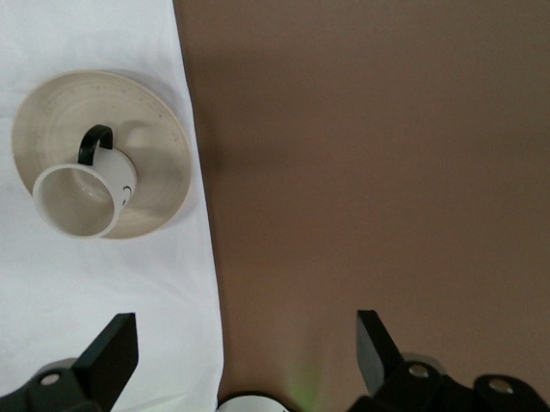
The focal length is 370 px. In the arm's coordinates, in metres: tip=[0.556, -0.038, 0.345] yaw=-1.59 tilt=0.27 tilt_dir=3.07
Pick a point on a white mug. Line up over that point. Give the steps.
White mug: at (80, 197)
Going straight down, the gripper lands at: (264, 129)
Gap right in the image: about -0.251 m
Gap up in the image: about -0.089 m
Image right, in the arm's axes = (cos(yaw), sin(yaw)) = (cos(-1.59), sin(-1.59)) = (-0.019, -1.000)
Image up, in the arm's axes = (-sin(yaw), cos(yaw)) = (1.000, -0.019)
Move = gap right * image right + gap up * image up = -0.251 * (-0.019, -1.000) + (-0.089) * (1.000, -0.019) = (-0.084, 0.253) m
New position = tip + move = (0.556, -0.038) + (-0.084, 0.253) = (0.472, 0.215) m
Distance to move = sqrt((-0.084)^2 + 0.253^2) = 0.267 m
Lined up before the move (within 0.02 m)? 0.267 >= 0.02, so no
